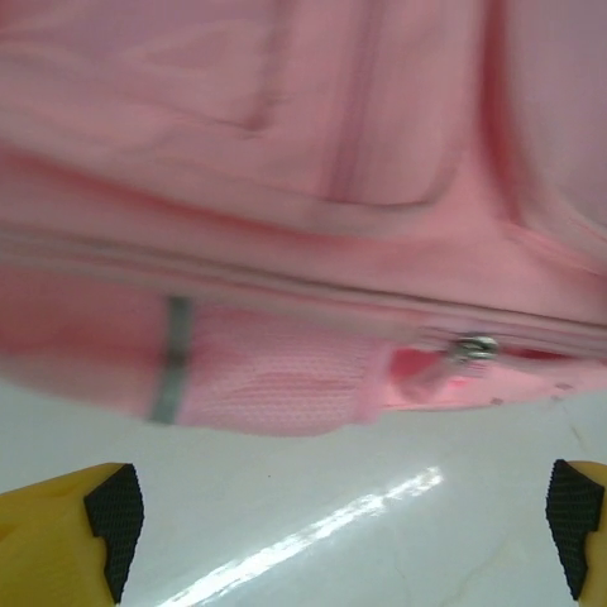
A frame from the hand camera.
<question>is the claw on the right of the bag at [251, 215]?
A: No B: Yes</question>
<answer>B: Yes</answer>
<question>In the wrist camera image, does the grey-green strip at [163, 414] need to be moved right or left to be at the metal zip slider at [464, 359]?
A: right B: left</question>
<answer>A: right</answer>
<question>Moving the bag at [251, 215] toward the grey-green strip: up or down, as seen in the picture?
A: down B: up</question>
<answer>A: down</answer>
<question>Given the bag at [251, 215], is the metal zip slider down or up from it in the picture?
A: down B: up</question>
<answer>A: down</answer>
